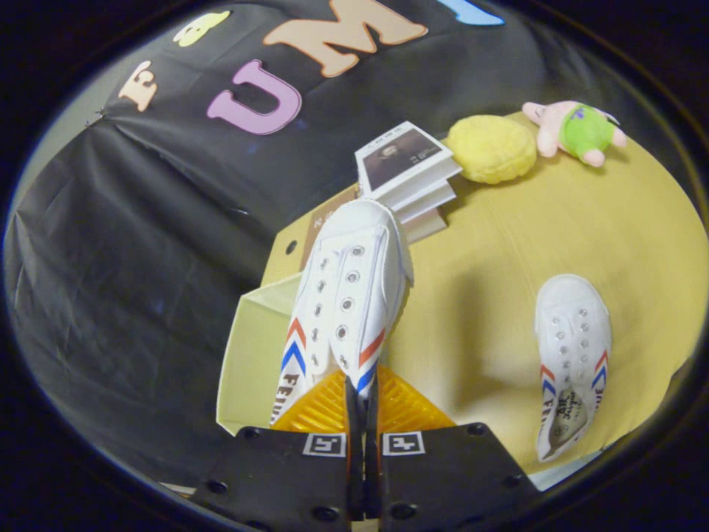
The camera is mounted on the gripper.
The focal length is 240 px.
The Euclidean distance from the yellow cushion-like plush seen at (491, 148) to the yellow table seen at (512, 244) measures 6.6 in.
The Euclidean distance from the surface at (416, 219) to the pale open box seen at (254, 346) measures 14.6 in.
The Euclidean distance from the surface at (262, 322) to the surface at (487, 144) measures 19.9 in.
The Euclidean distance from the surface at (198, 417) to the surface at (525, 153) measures 45.1 in.
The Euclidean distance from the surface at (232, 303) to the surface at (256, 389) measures 22.9 in.
